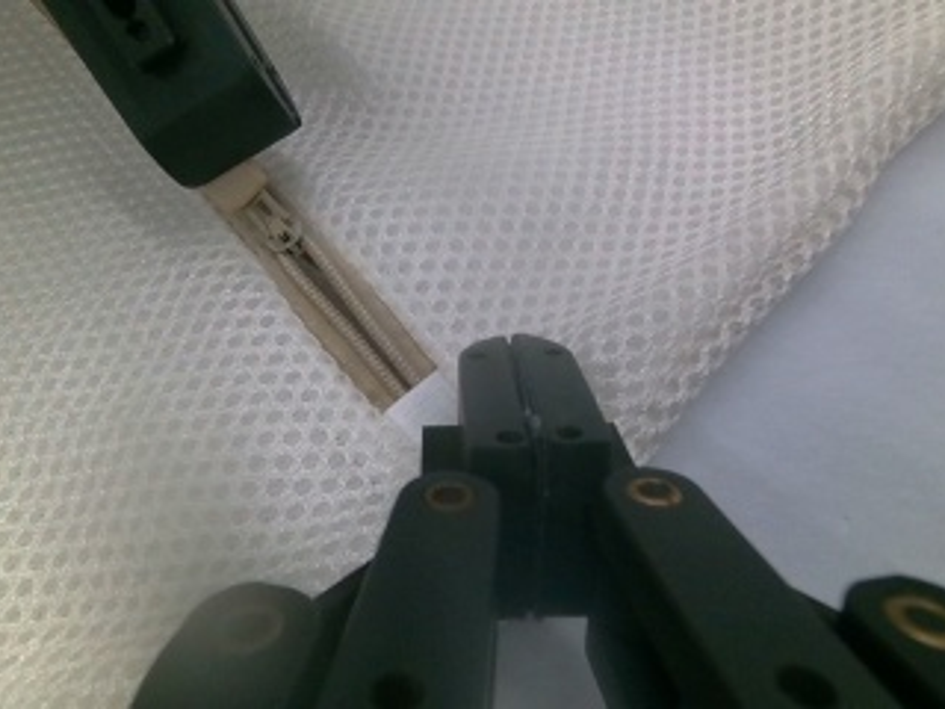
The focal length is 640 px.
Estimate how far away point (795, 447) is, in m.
0.11
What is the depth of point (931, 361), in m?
0.12
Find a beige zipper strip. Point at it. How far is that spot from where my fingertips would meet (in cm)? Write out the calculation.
Where the fingertips would meet: at (504, 391), depth ≈ 11.2 cm
Beige zipper strip: at (344, 314), depth ≈ 12.2 cm
Forward = object depth − fingertip depth = 12.2 − 11.2 = 1.0 cm
Right of the fingertips ≈ -3.0 cm
Down from the fingertips ≈ -1.4 cm
Distance = √(forward² + right² + down²) = √(1.0² + (-3.0)² + (-1.4)²) = 3.5 cm
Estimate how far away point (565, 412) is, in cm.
7.9
